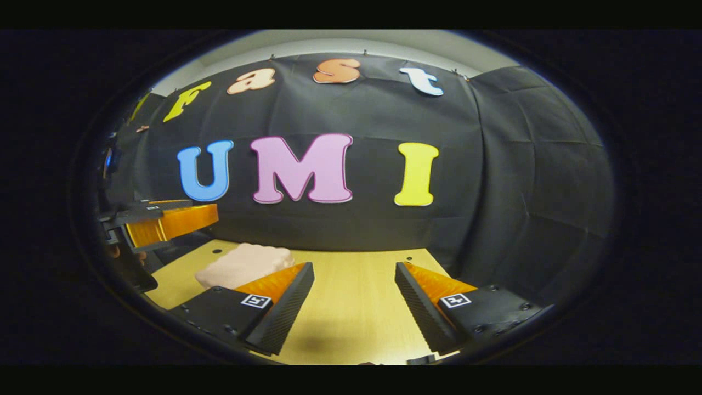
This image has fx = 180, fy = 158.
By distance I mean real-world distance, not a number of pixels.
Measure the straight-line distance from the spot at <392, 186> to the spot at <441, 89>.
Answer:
59.0 cm
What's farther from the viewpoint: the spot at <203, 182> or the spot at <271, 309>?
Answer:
the spot at <203, 182>
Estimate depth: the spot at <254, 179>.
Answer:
57.7 cm
